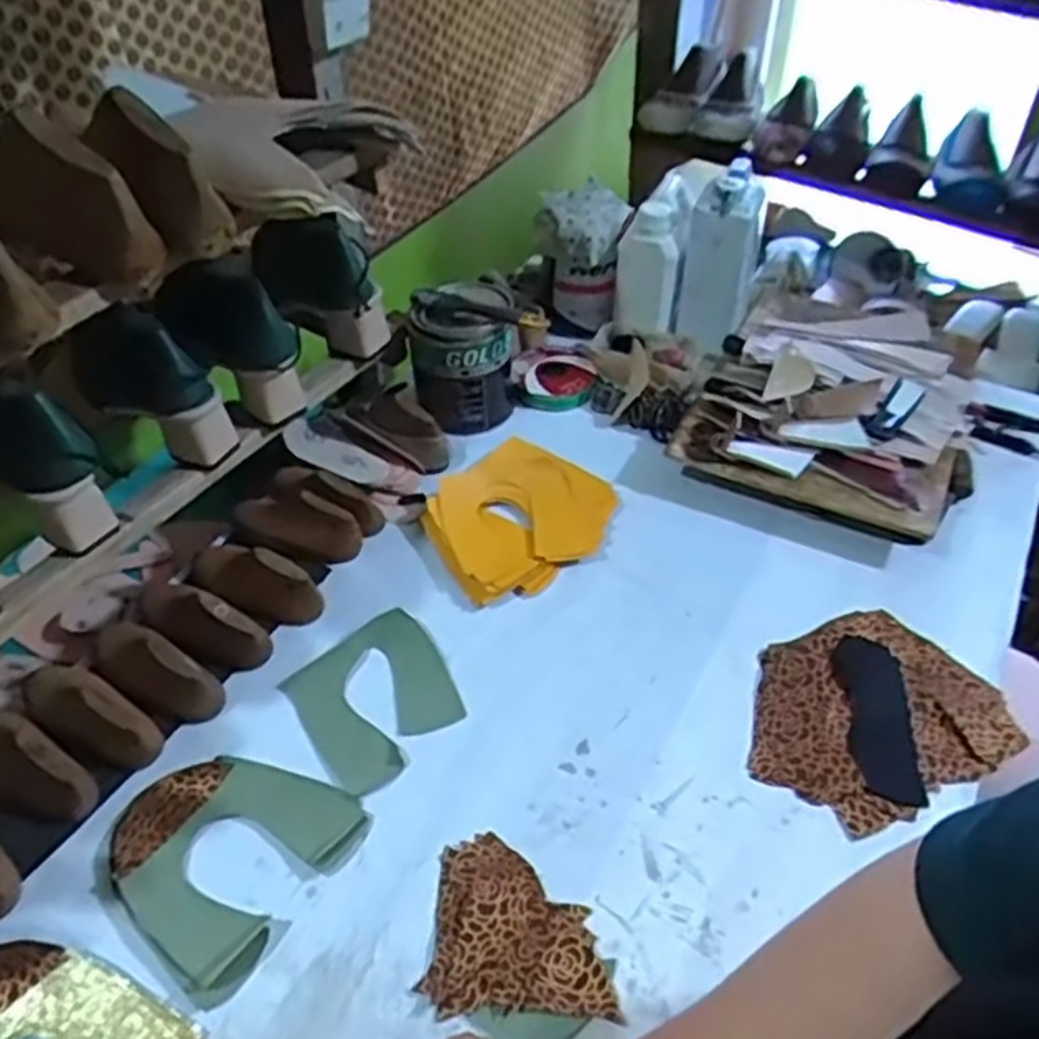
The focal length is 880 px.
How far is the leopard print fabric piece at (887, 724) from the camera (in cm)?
71.0
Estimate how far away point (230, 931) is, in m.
0.63
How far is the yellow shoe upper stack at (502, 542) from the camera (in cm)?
84.7
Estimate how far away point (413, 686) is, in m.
0.71
